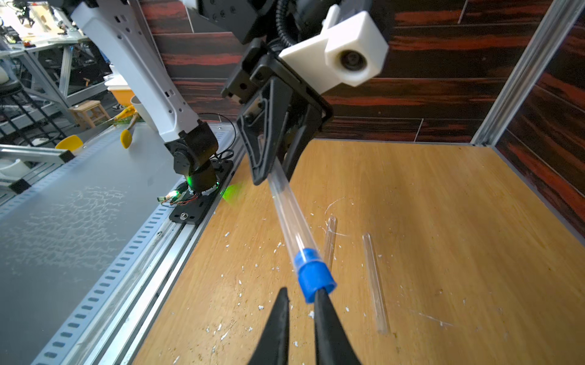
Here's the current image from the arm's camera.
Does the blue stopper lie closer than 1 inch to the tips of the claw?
Yes

